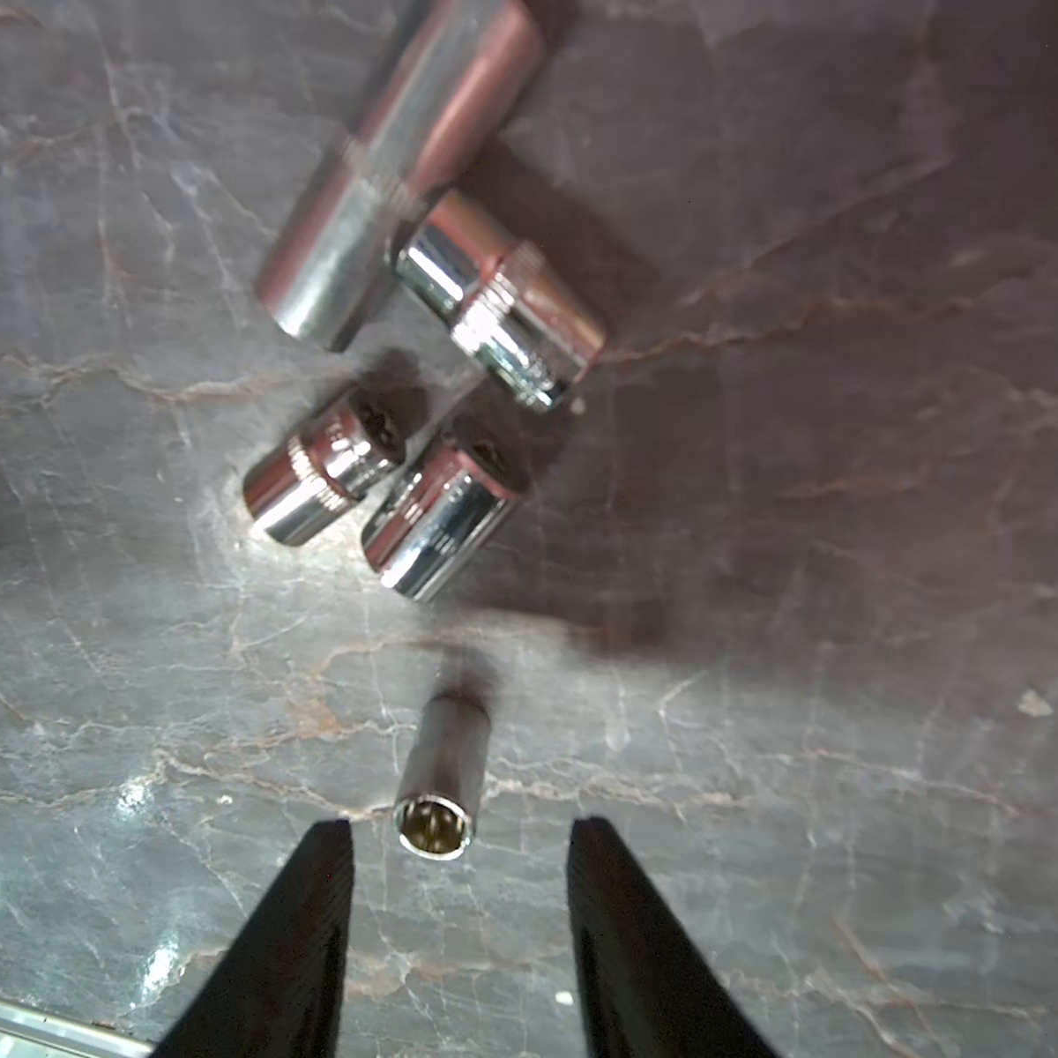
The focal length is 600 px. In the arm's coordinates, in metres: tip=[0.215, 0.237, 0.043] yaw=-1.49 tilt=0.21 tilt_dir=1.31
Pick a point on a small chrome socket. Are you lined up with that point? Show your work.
Small chrome socket: pixel (441, 775)
Going straight down, the gripper lands at: (472, 773)
Offset right in the image ≈ -0.006 m
Offset up in the image ≈ -0.002 m
Image right, in the arm's axes = (cos(yaw), sin(yaw)) = (cos(-1.49), sin(-1.49)) = (0.081, -0.997)
Image up, in the arm's axes = (-sin(yaw), cos(yaw)) = (0.997, 0.081)
Move = offset right * image right + offset up * image up = -0.006 * (0.081, -0.997) + (-0.002) * (0.997, 0.081) = (-0.002, 0.006) m
Target = tip + move = (0.215, 0.237) + (-0.002, 0.006) = (0.213, 0.243) m
Length of the move = sqrt((-0.002)^2 + 0.006^2) = 0.006 m
Lined up (within 0.02 m)? 0.006 < 0.02, so yes
